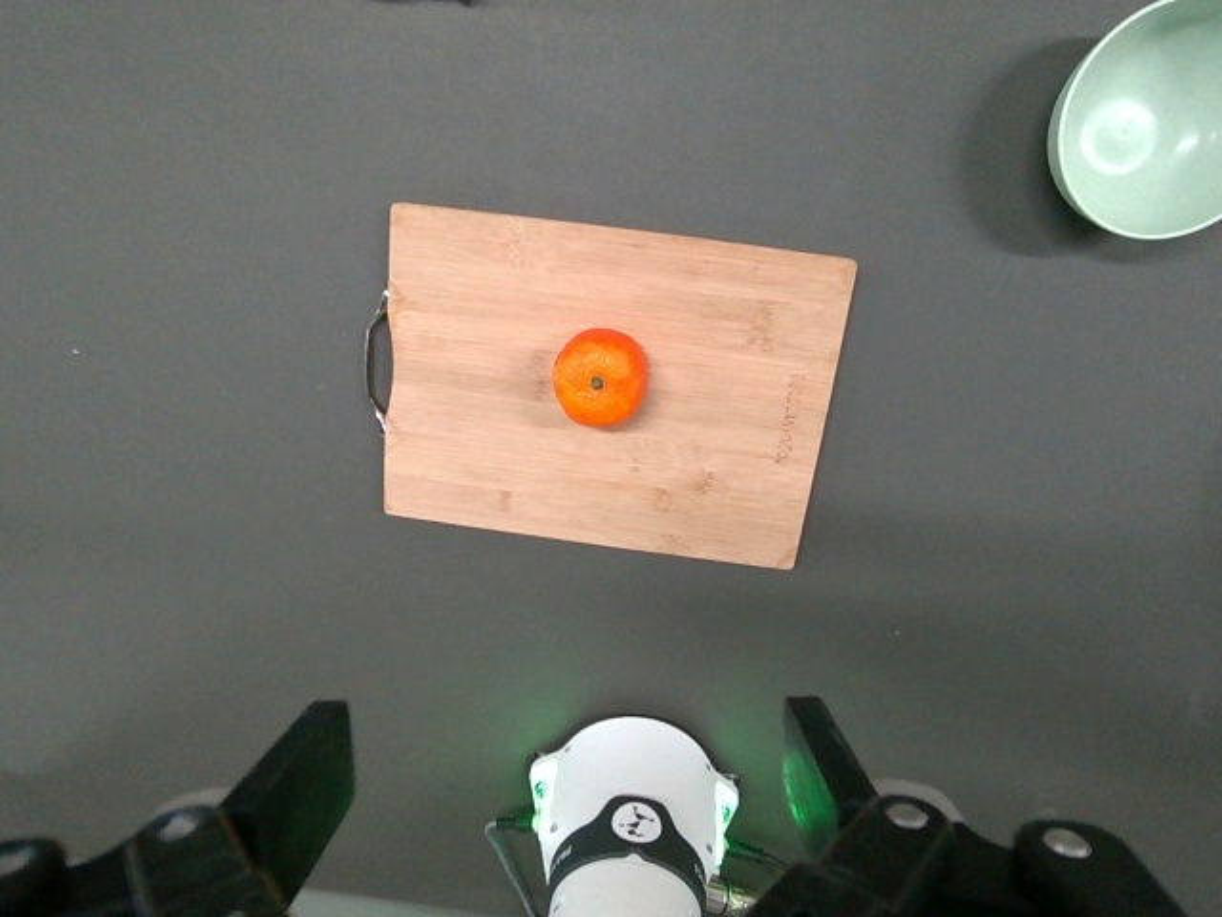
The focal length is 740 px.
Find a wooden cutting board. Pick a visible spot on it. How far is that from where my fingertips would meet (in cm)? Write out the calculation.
Where the fingertips would meet: at (570, 746), depth ≈ 16.4 cm
Wooden cutting board: at (707, 476), depth ≈ 56.4 cm
Ahead = object depth − fingertip depth = 56.4 − 16.4 = 40.0 cm
Right of the fingertips ≈ 7.9 cm
Down from the fingertips ≈ -5.5 cm
Total distance = √(ahead² + right² + down²) = √(40.0² + 7.9² + (-5.5)²) = 41.1 cm
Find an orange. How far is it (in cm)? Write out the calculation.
Position in the image: (600, 371)
Opposite edges: (600, 329), (600, 425)
Apparent span = 425 − 329 = 96 px
Physical span ≈ 6.6 cm
Distance from the camera = focal length × physical span / apparent span = 740 × 6.6 / 96 = 50.9 cm
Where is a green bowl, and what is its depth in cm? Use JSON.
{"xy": [1135, 132], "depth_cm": 47.9}
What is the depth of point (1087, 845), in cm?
9.5
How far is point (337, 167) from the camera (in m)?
0.53
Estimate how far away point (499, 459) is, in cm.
57.0
